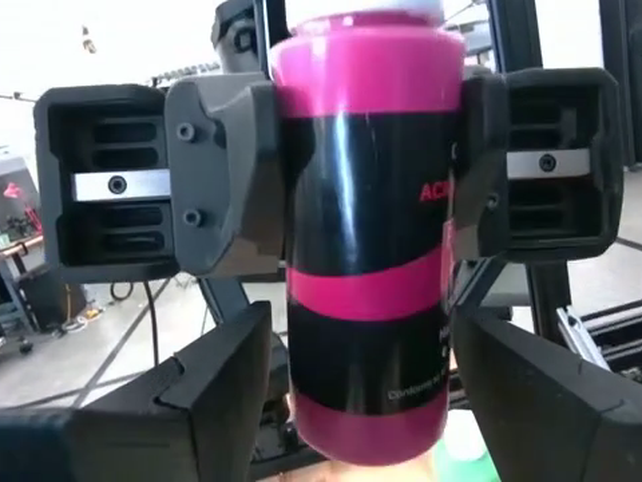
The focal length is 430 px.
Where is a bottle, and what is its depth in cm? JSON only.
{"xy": [365, 66], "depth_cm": 6.0}
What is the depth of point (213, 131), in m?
0.12
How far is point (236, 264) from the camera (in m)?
0.11
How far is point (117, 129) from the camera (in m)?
0.14
